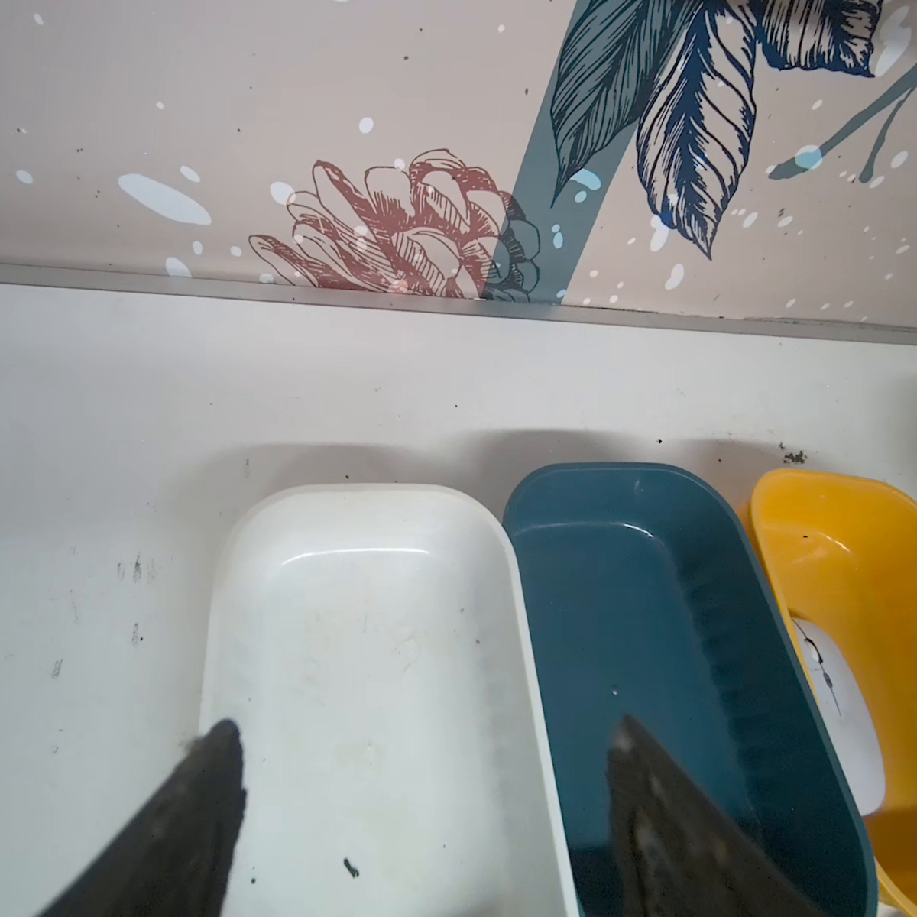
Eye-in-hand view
Operator: Which way to the white bin near (x=368, y=635) from the tool tip, left or right?
Robot: left
Operator: Approach-axis distance from fingertips to the white bin near (x=368, y=635), please. (Unit: cm) Leave out the unit.
Robot: 17.5
